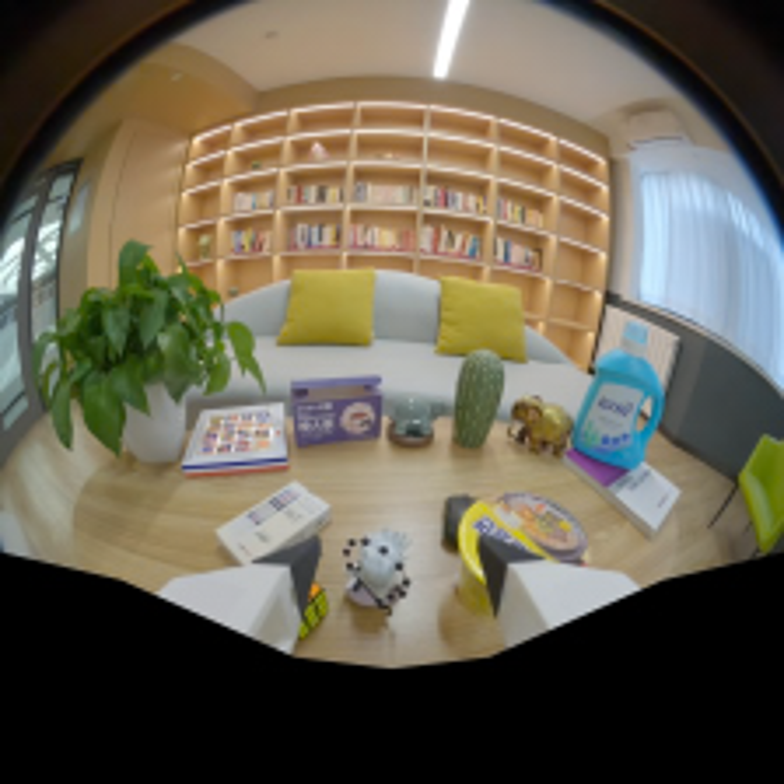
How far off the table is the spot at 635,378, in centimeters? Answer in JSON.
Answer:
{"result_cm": 20.2}
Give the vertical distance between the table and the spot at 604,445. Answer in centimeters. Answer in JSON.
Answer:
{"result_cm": 5.9}
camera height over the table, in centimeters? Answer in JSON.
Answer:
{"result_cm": 32.4}
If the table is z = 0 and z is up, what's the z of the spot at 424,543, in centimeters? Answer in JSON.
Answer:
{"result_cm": 0.0}
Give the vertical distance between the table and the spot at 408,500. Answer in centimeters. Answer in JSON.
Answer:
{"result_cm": 0.0}
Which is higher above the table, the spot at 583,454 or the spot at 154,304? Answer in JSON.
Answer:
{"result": "spot at 154,304"}
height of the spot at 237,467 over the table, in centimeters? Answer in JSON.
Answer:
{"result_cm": 1.7}
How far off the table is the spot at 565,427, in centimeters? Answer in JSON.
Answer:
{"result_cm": 7.3}
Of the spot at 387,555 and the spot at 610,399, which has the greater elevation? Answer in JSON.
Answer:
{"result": "spot at 610,399"}
